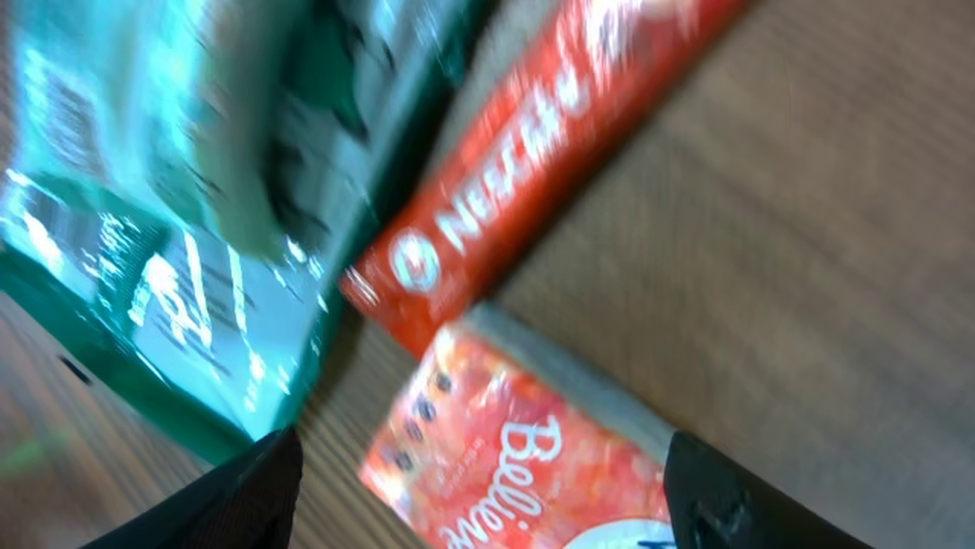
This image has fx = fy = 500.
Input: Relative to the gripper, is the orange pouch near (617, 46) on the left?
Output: No.
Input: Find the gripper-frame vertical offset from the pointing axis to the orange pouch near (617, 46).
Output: Up 72 mm.
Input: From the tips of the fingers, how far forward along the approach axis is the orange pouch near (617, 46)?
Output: About 39 mm.
